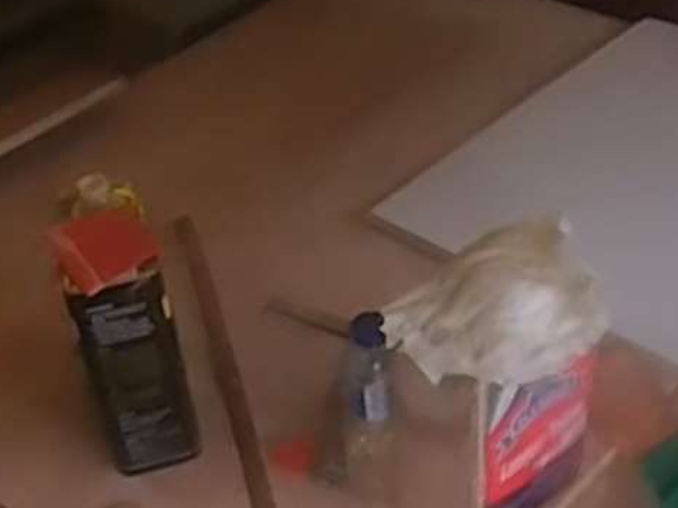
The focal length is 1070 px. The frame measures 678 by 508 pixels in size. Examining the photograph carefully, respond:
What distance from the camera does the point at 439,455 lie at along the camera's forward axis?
912 millimetres

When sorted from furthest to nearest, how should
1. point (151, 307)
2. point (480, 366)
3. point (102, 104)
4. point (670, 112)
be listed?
point (102, 104) > point (670, 112) > point (151, 307) > point (480, 366)

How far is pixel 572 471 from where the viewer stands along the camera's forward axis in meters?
0.987

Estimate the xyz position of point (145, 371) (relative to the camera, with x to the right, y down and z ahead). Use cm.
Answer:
(-17.7, 10.8, 97.4)

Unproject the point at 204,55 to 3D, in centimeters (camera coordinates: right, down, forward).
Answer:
(-21.0, -31.1, 167.2)

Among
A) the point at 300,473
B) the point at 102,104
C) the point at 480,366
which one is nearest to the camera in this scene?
the point at 480,366

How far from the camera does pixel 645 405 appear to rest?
1.061 m

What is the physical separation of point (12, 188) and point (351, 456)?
713 millimetres

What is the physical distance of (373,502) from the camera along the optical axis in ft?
3.243

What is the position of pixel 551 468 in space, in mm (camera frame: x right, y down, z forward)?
(188, 189, 942)

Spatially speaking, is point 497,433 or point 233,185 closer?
point 497,433

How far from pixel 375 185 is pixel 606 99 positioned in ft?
1.071

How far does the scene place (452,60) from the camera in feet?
5.300

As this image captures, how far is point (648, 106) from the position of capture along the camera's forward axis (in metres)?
1.400

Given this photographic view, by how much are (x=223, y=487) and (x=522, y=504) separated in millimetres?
283

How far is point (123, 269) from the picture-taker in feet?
3.066

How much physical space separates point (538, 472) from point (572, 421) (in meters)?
0.055

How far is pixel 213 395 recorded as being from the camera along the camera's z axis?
1.098 metres

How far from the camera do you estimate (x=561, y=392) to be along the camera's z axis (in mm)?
898

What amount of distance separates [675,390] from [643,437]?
5.7 cm

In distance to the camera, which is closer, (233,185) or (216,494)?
(216,494)

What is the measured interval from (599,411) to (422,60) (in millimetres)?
749

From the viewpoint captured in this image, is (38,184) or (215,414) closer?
(215,414)
